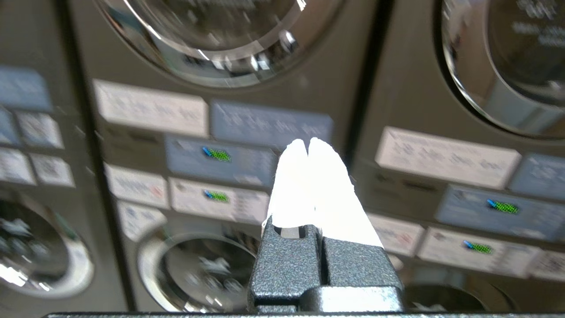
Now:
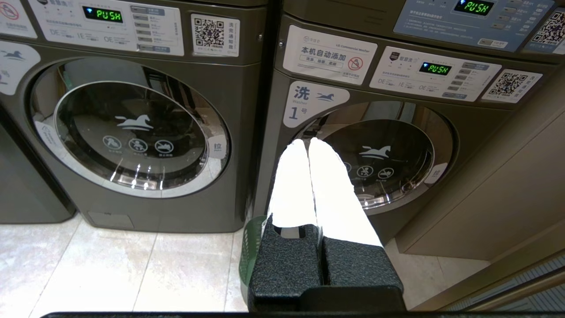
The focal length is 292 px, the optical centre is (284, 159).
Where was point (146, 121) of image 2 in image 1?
[226, 267]
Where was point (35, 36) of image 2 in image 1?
[167, 207]
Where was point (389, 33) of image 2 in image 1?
[431, 219]
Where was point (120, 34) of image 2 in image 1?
[224, 209]
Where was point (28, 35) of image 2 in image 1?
[162, 206]
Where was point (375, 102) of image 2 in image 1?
[425, 269]
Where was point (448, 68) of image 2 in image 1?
[489, 246]
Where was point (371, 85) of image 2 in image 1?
[420, 255]
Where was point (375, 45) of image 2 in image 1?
[419, 225]
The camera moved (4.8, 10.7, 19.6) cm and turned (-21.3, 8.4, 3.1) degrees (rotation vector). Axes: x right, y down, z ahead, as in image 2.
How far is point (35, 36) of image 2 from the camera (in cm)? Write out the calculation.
Match in image 1: (167, 207)
Lens distortion: small
With the camera's turn undone = (167, 207) rotated by (21.3, -8.4, -3.1) degrees = (113, 105)
Disparity in x = 113 - 35 = 78 px
Pixels from centre = 113 - 284 = -171 px
Depth = (focal length * move right - pixels from centre * move ahead) / disparity = (292 * 4.8 - (-171) * 19.6) / 78 = (1401.6 - (-3351.6)) / 78 = 4753.2 / 78 = 60.9 cm
